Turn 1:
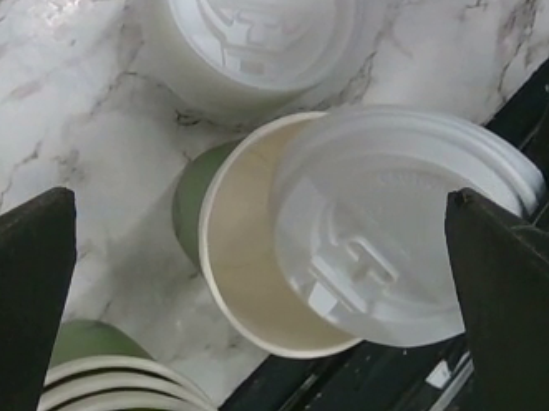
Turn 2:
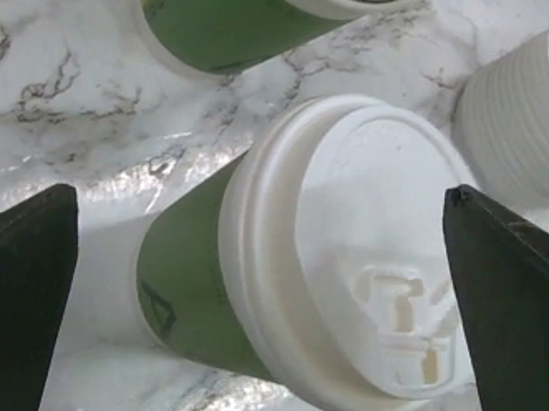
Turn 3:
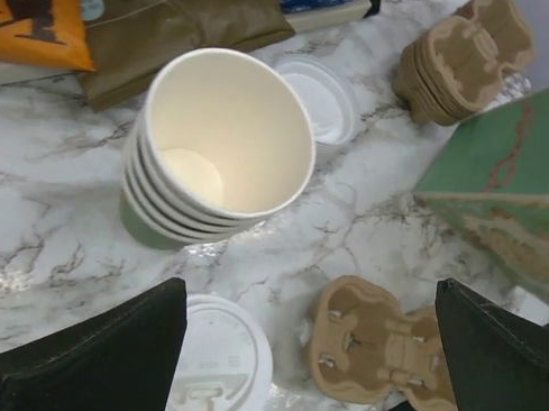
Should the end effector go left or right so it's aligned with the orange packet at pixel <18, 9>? Left.
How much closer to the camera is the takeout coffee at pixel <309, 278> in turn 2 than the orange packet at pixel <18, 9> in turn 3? 12.6 centimetres.
